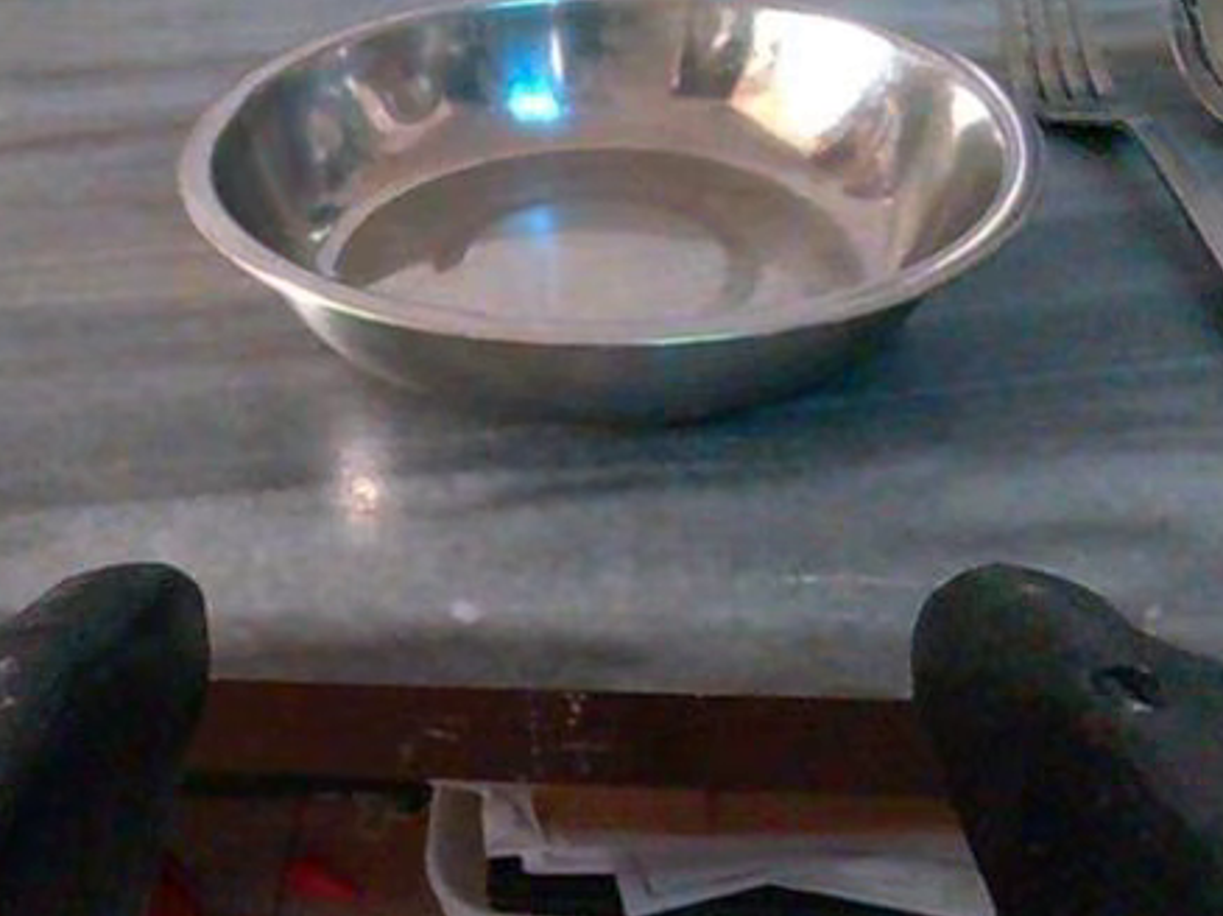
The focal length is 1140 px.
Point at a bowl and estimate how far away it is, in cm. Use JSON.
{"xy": [615, 185], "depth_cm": 23.5}
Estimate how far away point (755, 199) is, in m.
0.226
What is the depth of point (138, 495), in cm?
18.0
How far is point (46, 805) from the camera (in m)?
0.068
